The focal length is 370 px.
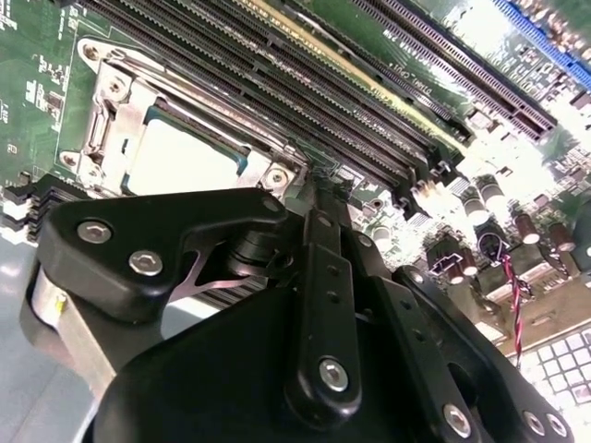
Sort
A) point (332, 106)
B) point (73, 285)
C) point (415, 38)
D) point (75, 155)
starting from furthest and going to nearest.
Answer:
1. point (75, 155)
2. point (332, 106)
3. point (415, 38)
4. point (73, 285)

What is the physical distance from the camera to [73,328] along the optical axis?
70mm

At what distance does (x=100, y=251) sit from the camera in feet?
0.230

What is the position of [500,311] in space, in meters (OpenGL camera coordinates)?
(0.098, -0.044, -0.172)

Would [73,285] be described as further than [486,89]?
No

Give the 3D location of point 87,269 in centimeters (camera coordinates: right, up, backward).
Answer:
(-3.8, -0.9, -6.8)

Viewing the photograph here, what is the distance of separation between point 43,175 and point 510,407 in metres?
0.199

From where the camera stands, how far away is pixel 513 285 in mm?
147

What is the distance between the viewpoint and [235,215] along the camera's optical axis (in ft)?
0.334

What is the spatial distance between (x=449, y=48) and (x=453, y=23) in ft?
0.041

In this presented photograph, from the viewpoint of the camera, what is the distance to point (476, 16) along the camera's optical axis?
110 millimetres

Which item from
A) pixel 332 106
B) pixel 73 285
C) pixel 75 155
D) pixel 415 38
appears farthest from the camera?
pixel 75 155

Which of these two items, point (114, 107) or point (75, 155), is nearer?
point (114, 107)

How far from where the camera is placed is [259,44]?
12.0 centimetres

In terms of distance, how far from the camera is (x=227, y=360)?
2.51 inches

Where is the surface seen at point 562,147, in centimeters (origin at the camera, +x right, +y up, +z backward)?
(10.0, 2.7, -13.4)

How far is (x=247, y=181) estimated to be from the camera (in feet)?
0.502

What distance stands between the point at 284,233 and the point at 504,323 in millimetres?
124

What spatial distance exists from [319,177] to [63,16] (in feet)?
0.355

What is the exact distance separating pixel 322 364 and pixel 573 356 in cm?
13.4

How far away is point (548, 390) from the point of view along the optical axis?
146mm

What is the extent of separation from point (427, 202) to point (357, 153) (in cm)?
3.2

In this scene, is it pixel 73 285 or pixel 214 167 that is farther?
pixel 214 167
